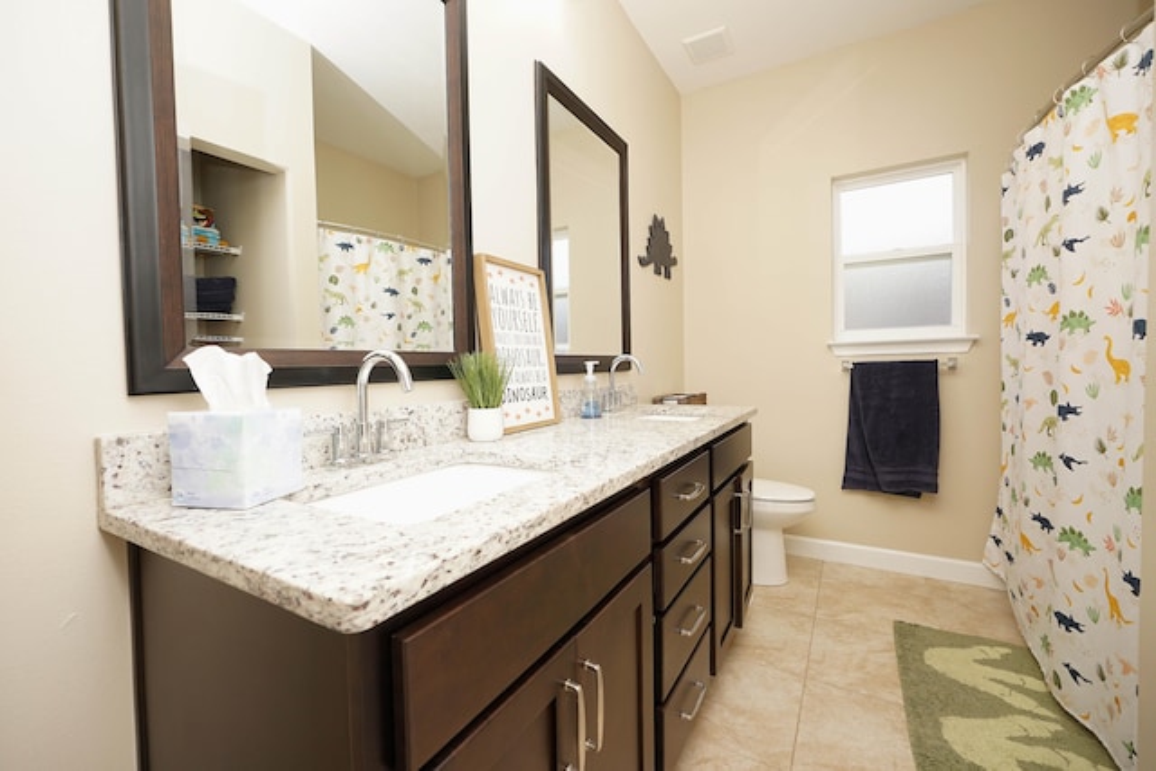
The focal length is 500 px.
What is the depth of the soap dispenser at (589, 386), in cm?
174.5
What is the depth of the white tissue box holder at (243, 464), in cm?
64.5
